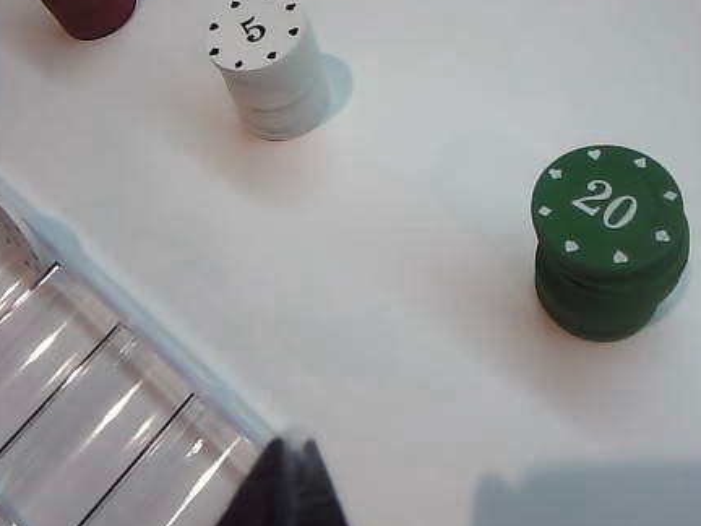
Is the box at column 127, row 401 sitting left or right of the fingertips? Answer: Easy: left.
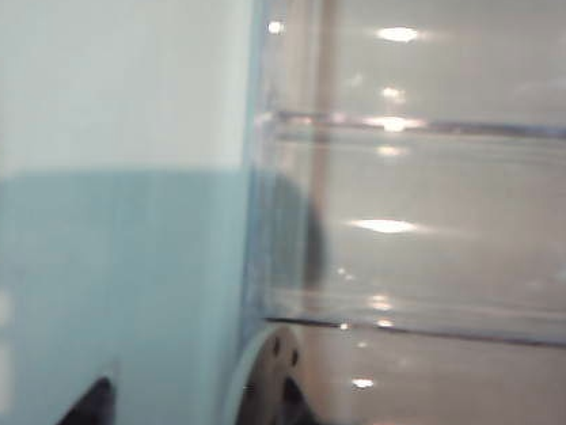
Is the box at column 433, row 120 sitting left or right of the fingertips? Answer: Easy: right.
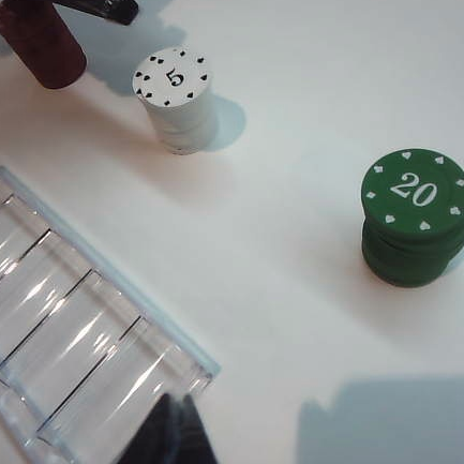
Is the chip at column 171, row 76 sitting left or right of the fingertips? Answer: Easy: left.
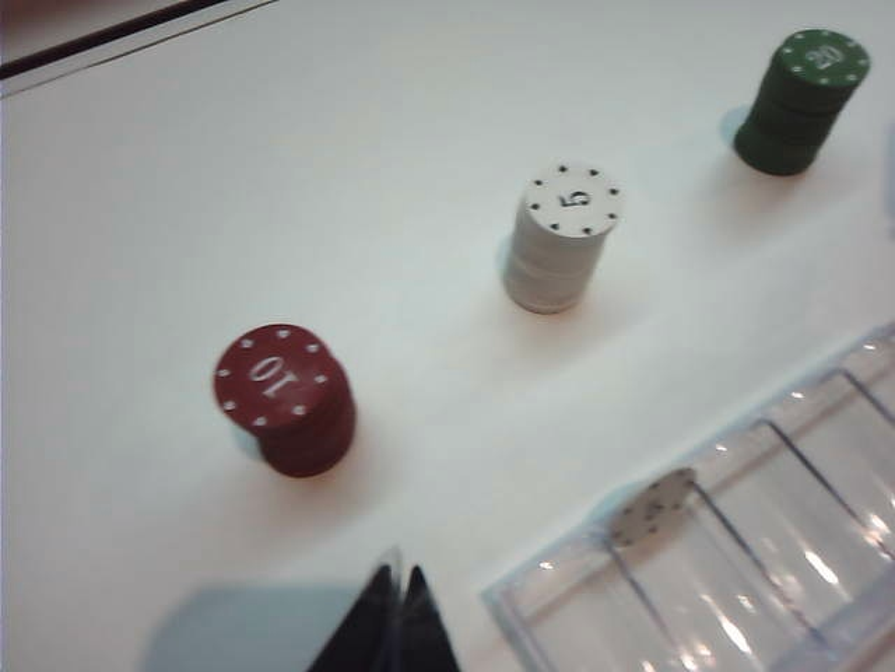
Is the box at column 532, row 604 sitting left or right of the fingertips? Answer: Easy: right.
